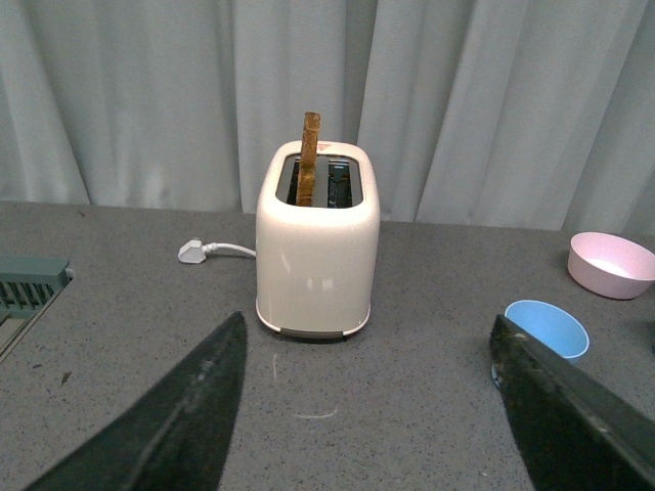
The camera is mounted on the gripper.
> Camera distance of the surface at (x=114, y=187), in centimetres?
71.6 centimetres
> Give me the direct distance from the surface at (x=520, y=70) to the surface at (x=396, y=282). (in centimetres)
35.3 centimetres
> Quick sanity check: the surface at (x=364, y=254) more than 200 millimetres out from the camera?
yes
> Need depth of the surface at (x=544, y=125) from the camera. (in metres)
0.615 metres
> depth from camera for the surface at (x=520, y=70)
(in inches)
22.9 inches
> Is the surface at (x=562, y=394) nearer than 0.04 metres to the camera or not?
no
